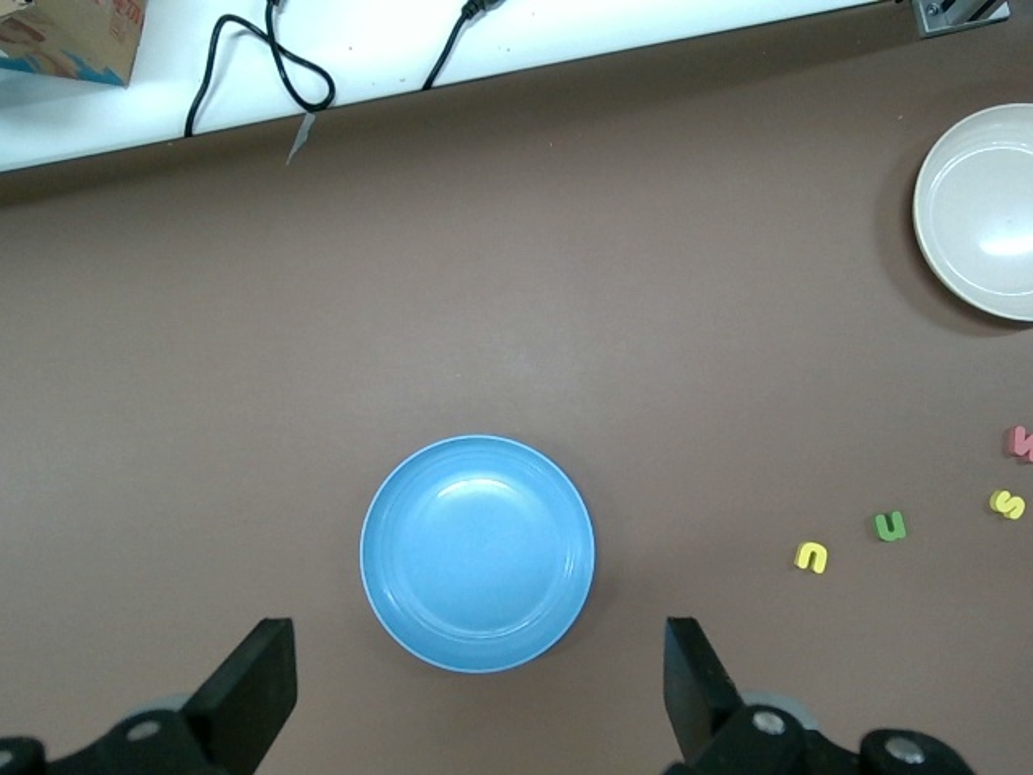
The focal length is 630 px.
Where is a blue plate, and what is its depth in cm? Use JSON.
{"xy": [478, 544], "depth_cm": 54.2}
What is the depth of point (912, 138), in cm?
57.5
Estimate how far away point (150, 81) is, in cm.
57.9
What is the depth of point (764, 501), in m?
0.55
